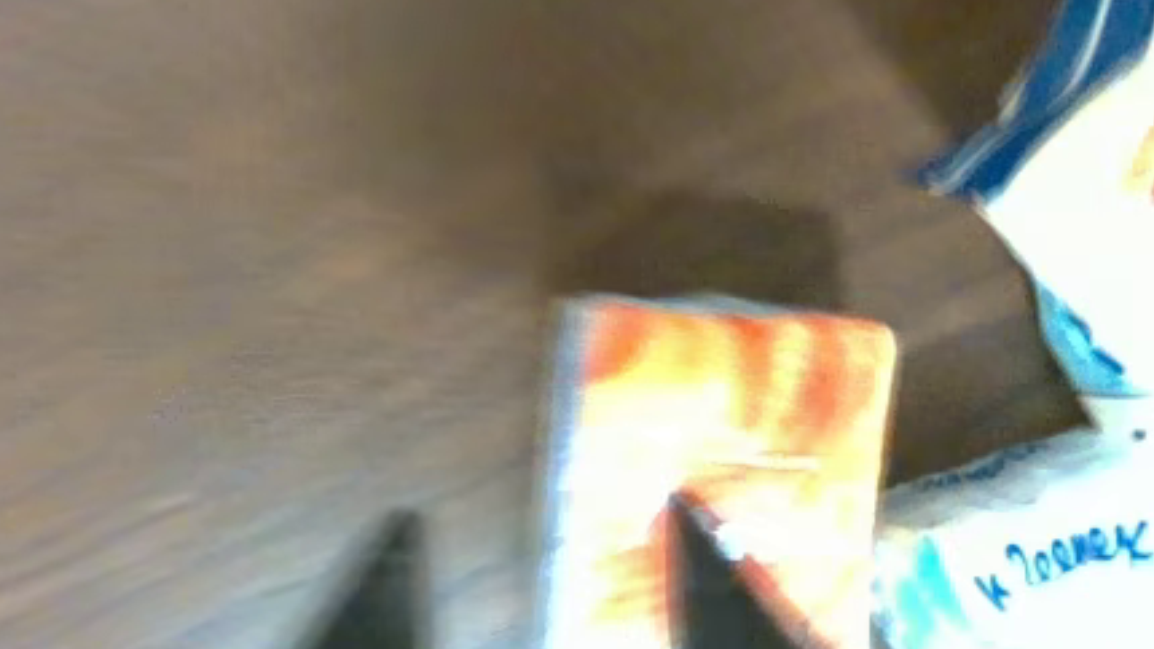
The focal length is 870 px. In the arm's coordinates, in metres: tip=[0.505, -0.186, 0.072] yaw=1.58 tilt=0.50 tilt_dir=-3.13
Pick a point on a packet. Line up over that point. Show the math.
Packet: pixel (720, 403)
Spot straight below the gripper: (526, 466)
Error right in the image ≈ 0.032 m
Error up in the image ≈ 0.015 m
Image right, in the arm's axes = (cos(yaw), sin(yaw)) = (cos(1.58), sin(1.58)) = (-0.009, 1.000)
Image up, in the arm's axes = (-sin(yaw), cos(yaw)) = (-1.000, -0.009)
Move = error right * image right + error up * image up = 0.032 * (-0.009, 1.000) + 0.015 * (-1.000, -0.009) = (-0.015, 0.032) m
Goal = tip + move = (0.505, -0.186) + (-0.015, 0.032) = (0.490, -0.154) m
Length of the move = sqrt((-0.015)^2 + 0.032^2) = 0.035 m
Lined up before moving (within 0.02 m)? 0.035 >= 0.02, so no
